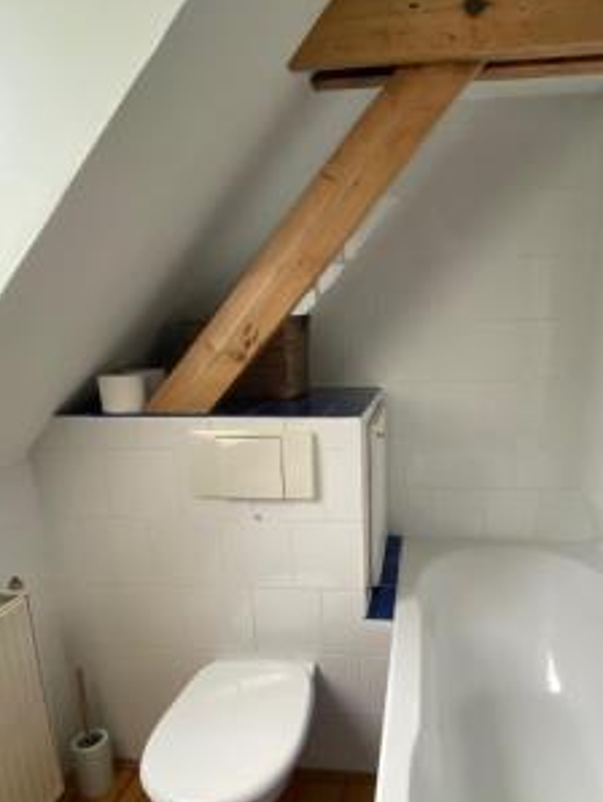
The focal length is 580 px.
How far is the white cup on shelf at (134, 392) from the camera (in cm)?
168.4
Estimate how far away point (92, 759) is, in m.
1.846
